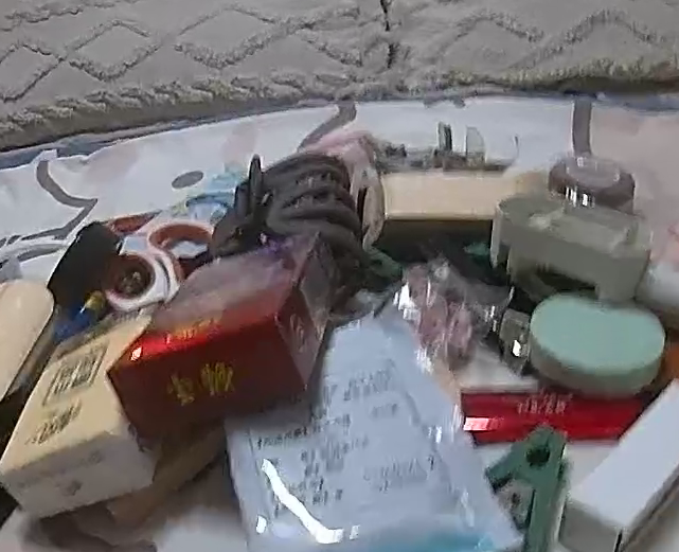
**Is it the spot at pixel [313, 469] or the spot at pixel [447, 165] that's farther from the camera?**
The spot at pixel [447, 165]

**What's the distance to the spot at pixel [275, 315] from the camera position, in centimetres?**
17.2 cm

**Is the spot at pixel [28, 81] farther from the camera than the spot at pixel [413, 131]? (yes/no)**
Yes

